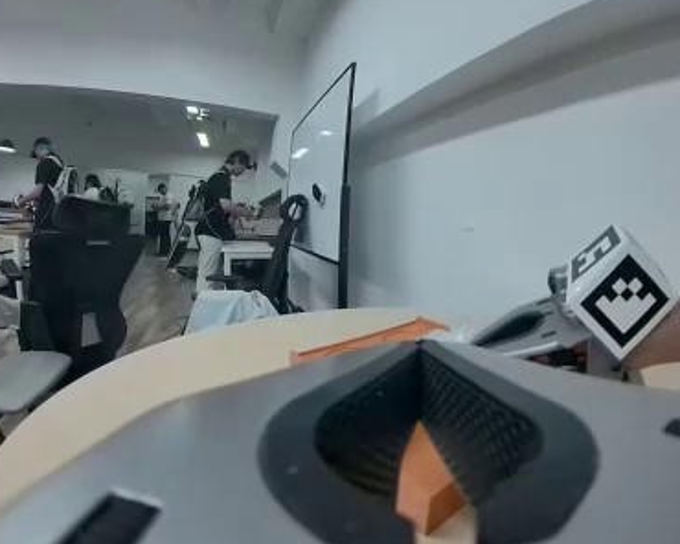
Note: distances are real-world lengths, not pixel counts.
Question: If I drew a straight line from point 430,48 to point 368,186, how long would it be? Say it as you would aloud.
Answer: Thirty-six inches.

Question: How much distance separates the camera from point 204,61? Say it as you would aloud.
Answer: Ninety-four inches.

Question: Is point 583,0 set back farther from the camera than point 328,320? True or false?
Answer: False.

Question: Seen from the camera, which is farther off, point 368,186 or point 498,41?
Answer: Point 368,186.

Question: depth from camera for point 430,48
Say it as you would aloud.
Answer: Twenty-nine inches.

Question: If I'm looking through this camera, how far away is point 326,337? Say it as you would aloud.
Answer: Twenty-six inches.

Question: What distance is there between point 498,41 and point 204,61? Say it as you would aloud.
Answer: One hundred twenty-two inches.

